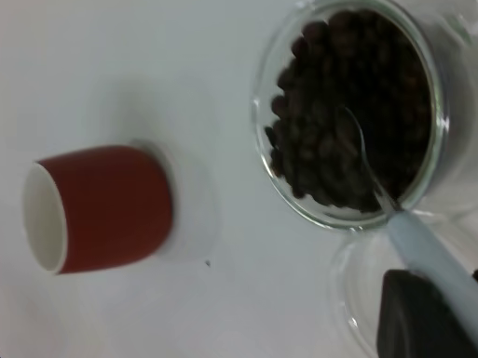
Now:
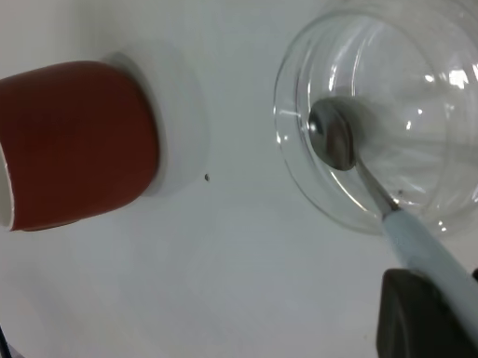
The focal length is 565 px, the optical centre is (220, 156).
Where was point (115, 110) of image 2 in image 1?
[147, 196]
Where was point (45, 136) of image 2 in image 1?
[96, 215]
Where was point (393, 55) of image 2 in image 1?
[364, 246]
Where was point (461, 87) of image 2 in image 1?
hidden
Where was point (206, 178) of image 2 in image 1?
[207, 263]
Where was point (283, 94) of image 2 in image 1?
[283, 234]
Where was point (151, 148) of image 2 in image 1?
[166, 226]
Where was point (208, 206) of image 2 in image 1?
[204, 282]
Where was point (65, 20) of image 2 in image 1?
[106, 96]
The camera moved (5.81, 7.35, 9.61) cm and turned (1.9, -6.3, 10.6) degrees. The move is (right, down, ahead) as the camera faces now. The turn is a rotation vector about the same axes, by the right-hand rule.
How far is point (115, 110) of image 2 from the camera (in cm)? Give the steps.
In image 1: (147, 196)
Lens distortion: small
Corrected for the turn = (147, 196) rotated by (-1.9, 6.3, -10.6) degrees = (219, 221)
Shift in y = 221 - 110 = 111 px
Pixels from centre = 221 - 156 = 65 px
Depth = (focal length * move down - pixels from centre * move ahead) / shift = (565 * 7.35 - 65 * 9.61) / 111 = (4152.75 - 624.65) / 111 = 3528.1 / 111 = 31.8 cm
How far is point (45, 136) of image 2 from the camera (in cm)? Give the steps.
In image 1: (96, 215)
Lens distortion: small
Corrected for the turn = (96, 215) rotated by (-1.9, 6.3, -10.6) degrees = (174, 249)
Shift in x = 174 - 45 = 129 px
Pixels from centre = 174 - 220 = -46 px
Depth = (focal length * move right - pixels from centre * move ahead) / shift = (565 * 5.81 - (-46) * 9.61) / 129 = (3282.65 - (-442.06)) / 129 = 3724.71 / 129 = 28.9 cm
